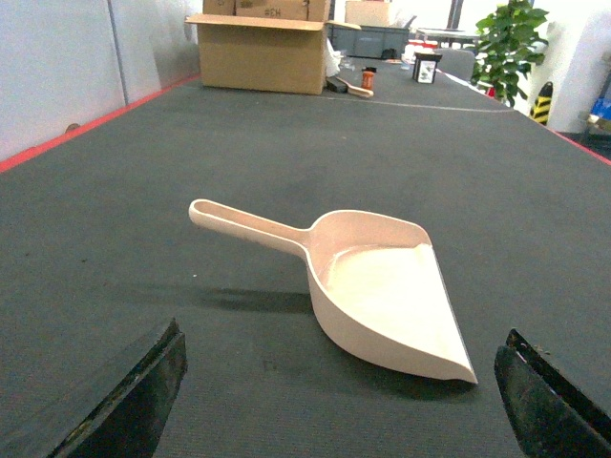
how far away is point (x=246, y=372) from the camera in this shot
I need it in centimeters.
33.5 centimeters
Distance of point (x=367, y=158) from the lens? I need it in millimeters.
857 millimeters
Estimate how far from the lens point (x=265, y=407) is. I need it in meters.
0.307 meters
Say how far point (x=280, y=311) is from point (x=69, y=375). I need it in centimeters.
19.3 centimeters
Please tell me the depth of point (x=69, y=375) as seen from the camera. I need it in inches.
12.6 inches
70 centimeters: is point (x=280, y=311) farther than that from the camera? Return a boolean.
false
